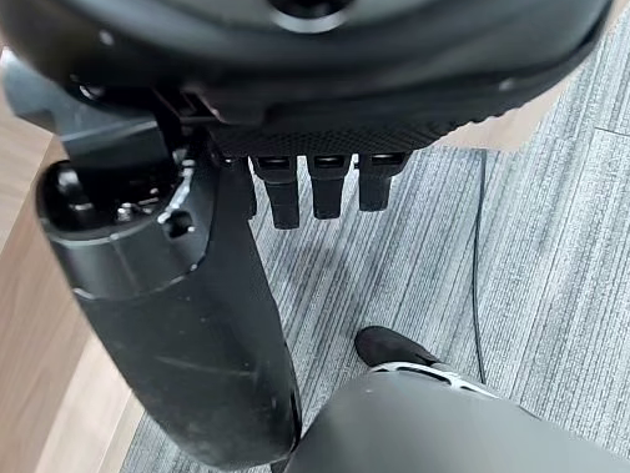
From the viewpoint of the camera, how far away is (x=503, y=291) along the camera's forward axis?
0.527m

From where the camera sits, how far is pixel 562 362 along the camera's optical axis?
0.505m

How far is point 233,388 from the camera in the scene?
0.236 feet

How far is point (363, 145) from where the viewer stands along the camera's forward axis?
0.232 feet

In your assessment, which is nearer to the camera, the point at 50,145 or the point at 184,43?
the point at 184,43

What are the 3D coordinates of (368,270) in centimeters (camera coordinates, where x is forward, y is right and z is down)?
(54.4, 7.7, 4.9)

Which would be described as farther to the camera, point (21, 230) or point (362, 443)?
point (21, 230)

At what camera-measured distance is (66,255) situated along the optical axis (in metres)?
0.052

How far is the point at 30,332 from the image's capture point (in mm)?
501

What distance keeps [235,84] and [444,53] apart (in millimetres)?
25

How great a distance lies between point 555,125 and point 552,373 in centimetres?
34.0

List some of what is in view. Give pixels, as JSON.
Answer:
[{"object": "floor", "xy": [589, 191]}]

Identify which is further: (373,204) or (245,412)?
(373,204)

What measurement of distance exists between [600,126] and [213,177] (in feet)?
2.154

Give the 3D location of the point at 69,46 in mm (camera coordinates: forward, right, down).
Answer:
(44, -29, -23)

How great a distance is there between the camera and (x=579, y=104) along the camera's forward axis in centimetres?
56.3

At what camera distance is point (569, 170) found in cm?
54.8

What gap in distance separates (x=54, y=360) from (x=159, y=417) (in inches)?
21.53
